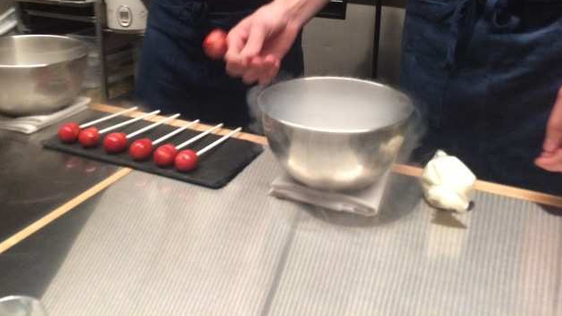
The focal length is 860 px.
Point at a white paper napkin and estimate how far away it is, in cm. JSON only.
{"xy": [332, 198], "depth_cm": 131.4}
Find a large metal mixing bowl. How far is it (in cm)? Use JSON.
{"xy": [334, 128], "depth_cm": 135.2}
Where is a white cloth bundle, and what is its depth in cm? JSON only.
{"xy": [448, 183], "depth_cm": 129.6}
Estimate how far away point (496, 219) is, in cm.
129.5
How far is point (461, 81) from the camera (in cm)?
159.6
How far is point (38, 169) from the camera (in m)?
1.464
